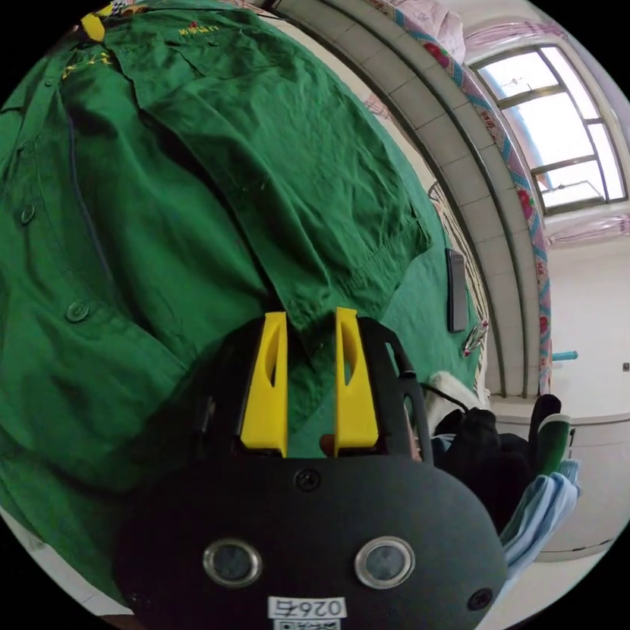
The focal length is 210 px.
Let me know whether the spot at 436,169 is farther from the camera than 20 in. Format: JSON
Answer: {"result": true}
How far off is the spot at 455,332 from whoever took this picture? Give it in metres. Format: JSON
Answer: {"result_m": 0.439}
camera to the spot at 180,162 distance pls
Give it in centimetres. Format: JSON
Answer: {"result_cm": 11.8}
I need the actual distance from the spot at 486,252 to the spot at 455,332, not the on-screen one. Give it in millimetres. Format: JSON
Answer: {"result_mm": 1026}
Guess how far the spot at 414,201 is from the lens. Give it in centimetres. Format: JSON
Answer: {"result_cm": 37.9}
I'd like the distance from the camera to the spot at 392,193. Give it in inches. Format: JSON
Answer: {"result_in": 11.0}
